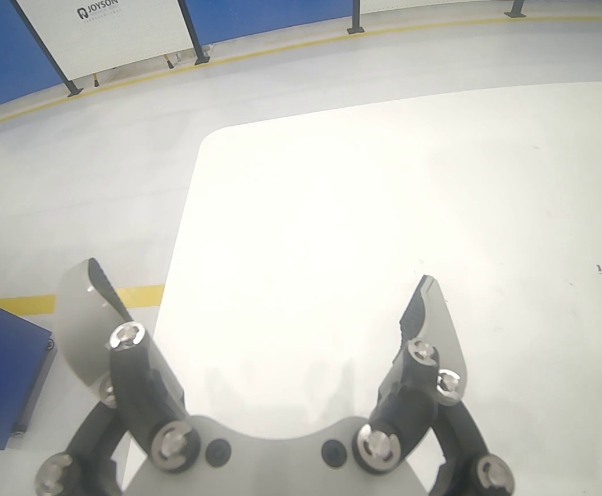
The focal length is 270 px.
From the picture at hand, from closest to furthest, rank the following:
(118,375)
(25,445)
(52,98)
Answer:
1. (118,375)
2. (25,445)
3. (52,98)

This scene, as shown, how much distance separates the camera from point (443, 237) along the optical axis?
1.073 ft

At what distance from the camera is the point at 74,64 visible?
2767 millimetres

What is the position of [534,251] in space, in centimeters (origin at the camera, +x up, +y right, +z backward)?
(-0.4, 25.4, -30.4)

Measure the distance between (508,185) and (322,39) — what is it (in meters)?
3.023

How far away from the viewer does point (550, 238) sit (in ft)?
1.025

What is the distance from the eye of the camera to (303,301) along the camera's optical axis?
29.5 centimetres

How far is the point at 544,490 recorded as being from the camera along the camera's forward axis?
7.15 inches

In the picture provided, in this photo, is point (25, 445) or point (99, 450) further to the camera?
point (25, 445)

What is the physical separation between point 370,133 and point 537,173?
0.785ft

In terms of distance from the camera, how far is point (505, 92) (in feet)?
1.666

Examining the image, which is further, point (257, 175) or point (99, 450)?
point (257, 175)

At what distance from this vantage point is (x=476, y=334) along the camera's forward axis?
0.257 metres

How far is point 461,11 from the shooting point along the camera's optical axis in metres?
2.546

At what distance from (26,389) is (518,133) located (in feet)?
5.464

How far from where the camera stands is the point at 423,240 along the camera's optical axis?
0.327 meters

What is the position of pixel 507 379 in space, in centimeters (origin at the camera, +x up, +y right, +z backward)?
(-11.3, 17.7, -23.1)

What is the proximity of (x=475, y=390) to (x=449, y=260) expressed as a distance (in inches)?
5.25

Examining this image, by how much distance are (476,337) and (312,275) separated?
0.552 ft

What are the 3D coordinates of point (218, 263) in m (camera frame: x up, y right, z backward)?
(-0.019, -0.103, -0.338)

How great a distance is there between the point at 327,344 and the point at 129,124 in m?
2.708

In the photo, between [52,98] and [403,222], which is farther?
[52,98]

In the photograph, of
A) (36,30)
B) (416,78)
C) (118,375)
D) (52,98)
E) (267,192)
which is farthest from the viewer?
(52,98)
